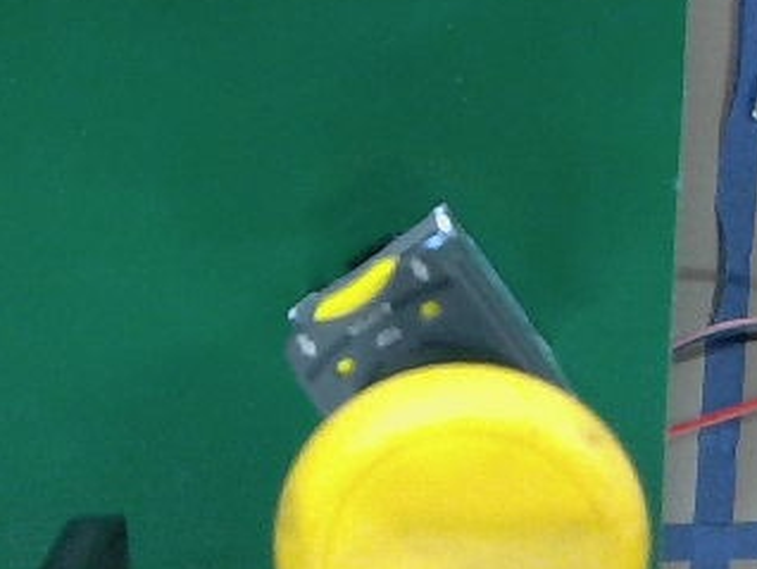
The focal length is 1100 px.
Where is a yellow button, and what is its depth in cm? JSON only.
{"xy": [463, 529], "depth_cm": 13.4}
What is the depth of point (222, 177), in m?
0.176
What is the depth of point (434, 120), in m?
0.178
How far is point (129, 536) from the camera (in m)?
0.185
